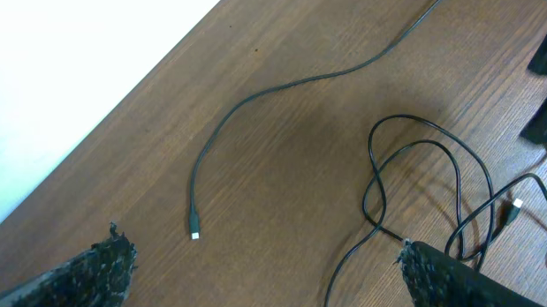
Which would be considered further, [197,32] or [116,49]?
[197,32]

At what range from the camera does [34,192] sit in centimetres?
42.3

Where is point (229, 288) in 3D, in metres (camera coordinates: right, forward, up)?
(-0.049, 0.320, -0.152)

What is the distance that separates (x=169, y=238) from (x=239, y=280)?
105mm

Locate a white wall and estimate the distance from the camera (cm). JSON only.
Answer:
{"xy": [71, 73], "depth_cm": 37.3}

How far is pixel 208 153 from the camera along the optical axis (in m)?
0.38

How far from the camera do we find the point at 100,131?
435 mm

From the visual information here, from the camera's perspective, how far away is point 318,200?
0.33 metres

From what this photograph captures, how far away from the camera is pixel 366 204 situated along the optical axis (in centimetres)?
32.0

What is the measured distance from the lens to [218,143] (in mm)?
385

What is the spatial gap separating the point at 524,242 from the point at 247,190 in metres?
0.29

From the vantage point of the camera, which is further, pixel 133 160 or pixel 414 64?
pixel 133 160

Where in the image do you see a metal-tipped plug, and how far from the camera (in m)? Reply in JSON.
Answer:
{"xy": [194, 232], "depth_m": 0.343}

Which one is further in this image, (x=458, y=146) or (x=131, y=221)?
(x=131, y=221)

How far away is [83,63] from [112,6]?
0.273 ft

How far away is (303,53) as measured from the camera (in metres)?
0.41

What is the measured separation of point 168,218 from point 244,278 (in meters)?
0.12

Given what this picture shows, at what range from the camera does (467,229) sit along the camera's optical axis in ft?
0.95

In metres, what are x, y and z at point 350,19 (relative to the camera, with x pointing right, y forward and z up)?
(0.110, 0.408, 0.192)
